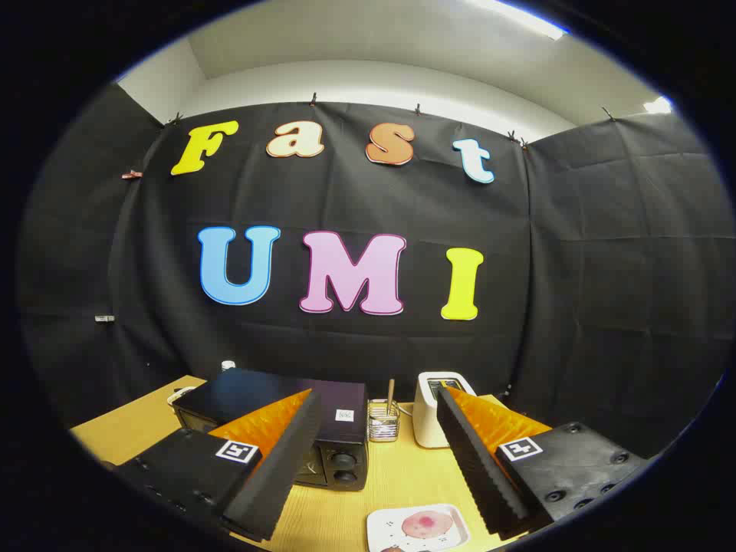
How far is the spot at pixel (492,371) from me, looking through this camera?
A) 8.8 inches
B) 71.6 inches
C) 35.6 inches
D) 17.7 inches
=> C)
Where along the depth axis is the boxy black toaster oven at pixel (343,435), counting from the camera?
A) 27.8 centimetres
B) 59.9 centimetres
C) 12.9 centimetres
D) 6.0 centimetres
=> A)
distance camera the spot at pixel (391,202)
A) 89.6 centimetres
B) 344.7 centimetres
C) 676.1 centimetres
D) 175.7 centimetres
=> A)
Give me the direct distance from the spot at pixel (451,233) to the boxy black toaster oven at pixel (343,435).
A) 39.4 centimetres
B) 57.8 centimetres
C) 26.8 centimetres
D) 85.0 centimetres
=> D)
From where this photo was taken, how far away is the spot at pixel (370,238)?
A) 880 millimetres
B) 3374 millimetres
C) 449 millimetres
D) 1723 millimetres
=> A)
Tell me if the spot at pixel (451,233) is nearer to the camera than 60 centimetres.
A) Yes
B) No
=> B)
